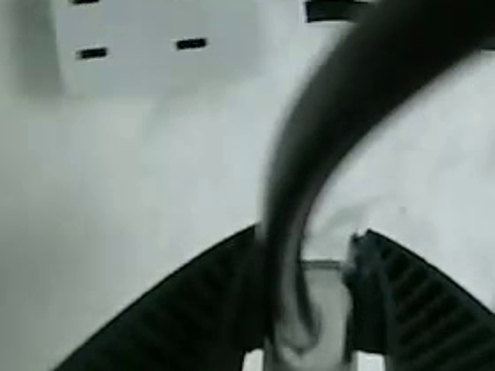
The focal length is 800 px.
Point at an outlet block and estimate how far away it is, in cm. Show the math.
Location: (154, 27)
Opposite edges: (51, 33), (267, 21)
Apparent size = √((267 - 51)² + (33 - 21)²) = 216 px
Physical size ≈ 4.9 cm
Distance = focal length · physical size / apparent size = 800 · 4.9 / 216 = 18.1 cm
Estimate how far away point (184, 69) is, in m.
0.191
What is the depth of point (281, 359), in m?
0.123
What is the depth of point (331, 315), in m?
0.123
